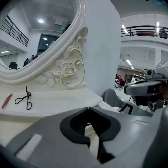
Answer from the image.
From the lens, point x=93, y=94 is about 246 millimeters away.
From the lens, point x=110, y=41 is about 321 millimeters away.
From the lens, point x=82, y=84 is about 278 millimeters away.
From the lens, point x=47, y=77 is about 180 millimeters away.
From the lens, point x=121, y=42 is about 1561 millimeters away.
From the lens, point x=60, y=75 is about 200 millimeters away.
